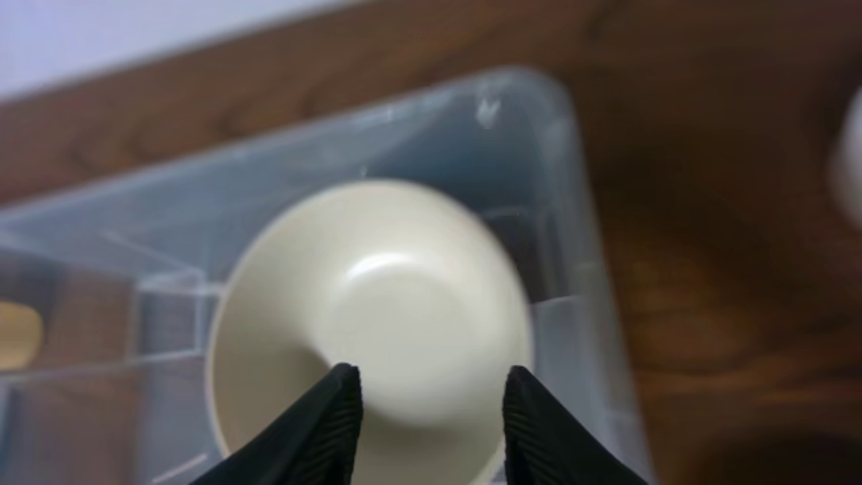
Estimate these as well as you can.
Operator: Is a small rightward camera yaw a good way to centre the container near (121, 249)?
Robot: No.
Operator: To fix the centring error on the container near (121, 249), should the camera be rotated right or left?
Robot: Left.
